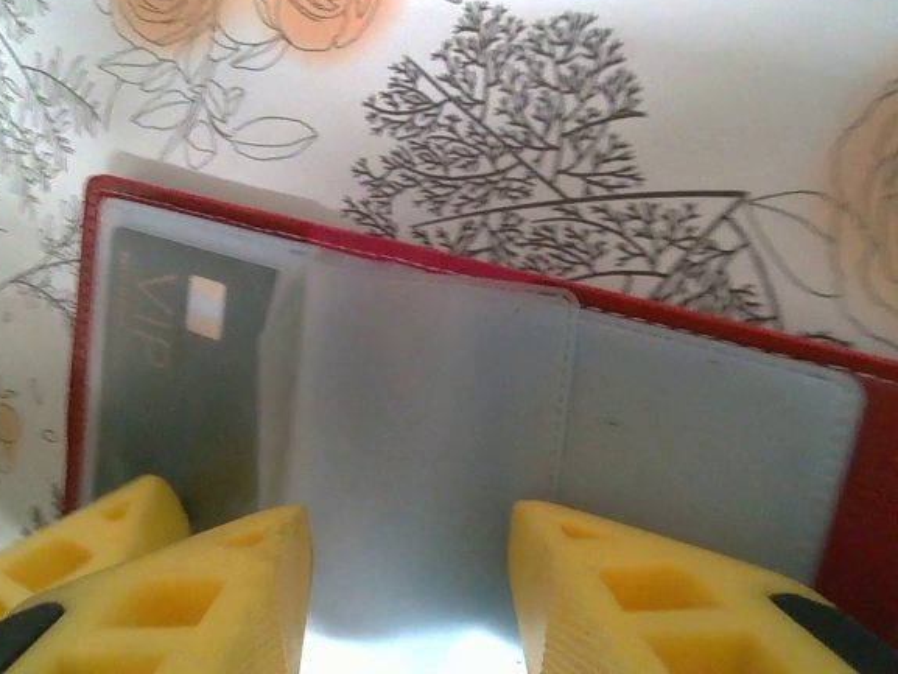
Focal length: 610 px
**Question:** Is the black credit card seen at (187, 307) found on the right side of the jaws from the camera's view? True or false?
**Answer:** false

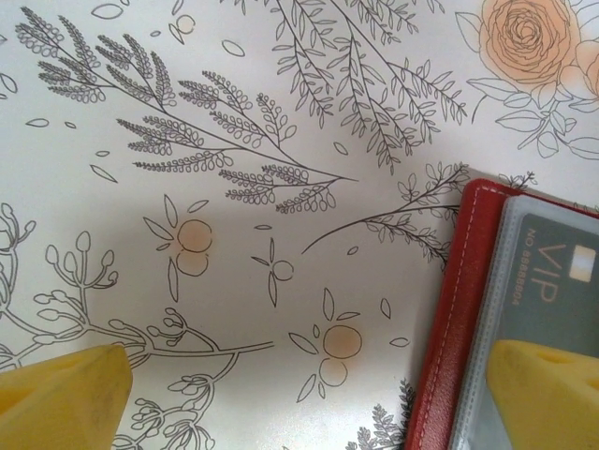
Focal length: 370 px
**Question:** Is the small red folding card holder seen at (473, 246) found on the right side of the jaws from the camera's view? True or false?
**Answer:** true

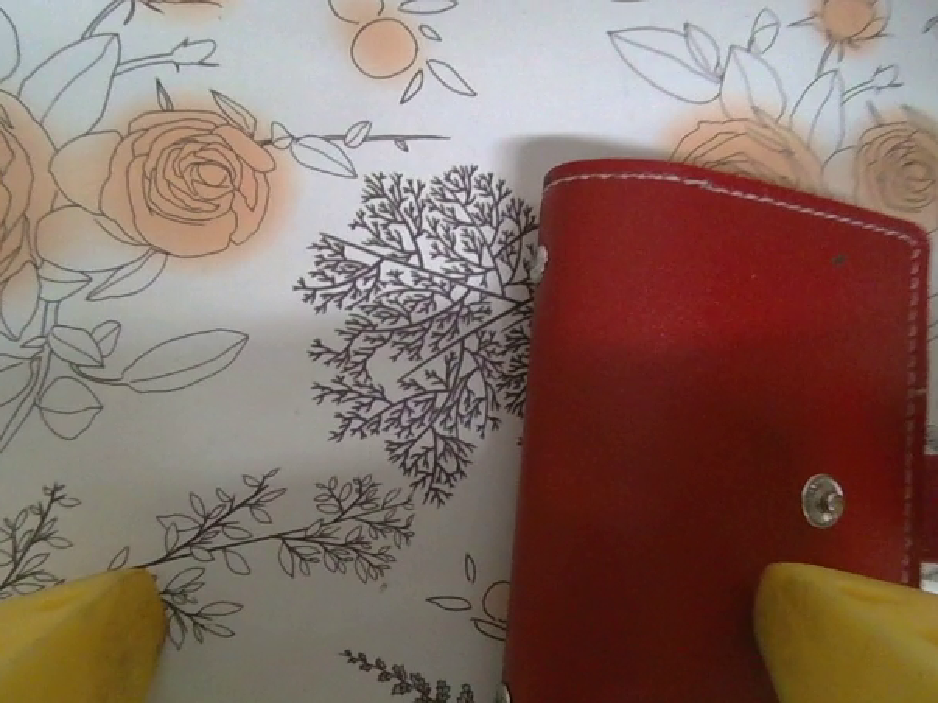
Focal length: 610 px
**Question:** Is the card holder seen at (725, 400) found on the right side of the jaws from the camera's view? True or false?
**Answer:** true

